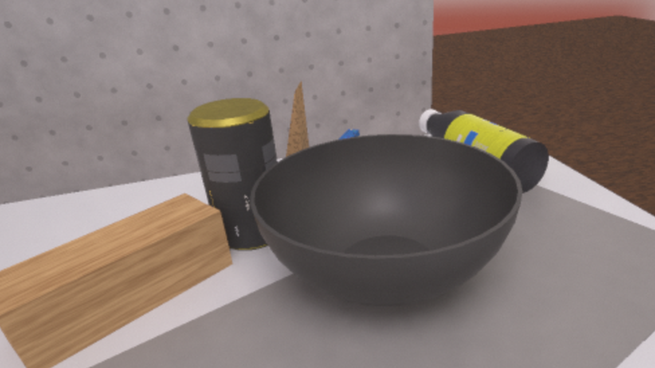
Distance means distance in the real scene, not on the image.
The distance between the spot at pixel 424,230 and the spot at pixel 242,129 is 7.0 in.
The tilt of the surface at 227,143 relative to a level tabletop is 90 degrees.
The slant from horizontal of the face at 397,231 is 13 degrees.
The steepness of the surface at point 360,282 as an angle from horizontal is 73 degrees.
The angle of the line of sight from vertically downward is 64 degrees.
